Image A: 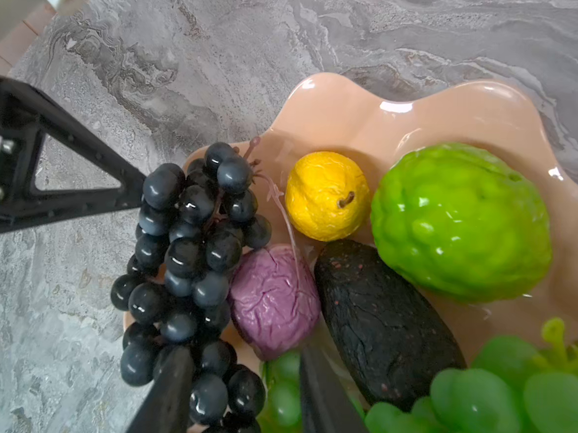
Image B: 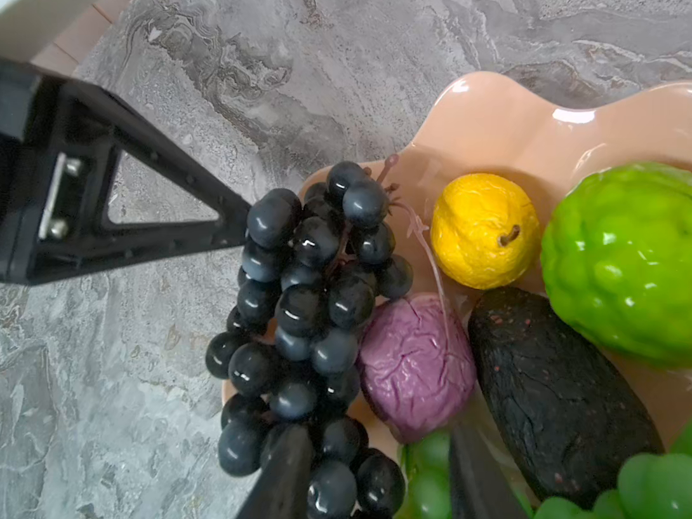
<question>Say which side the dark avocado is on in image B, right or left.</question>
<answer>Right.</answer>
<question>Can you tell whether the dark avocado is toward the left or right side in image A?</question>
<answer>Right.</answer>
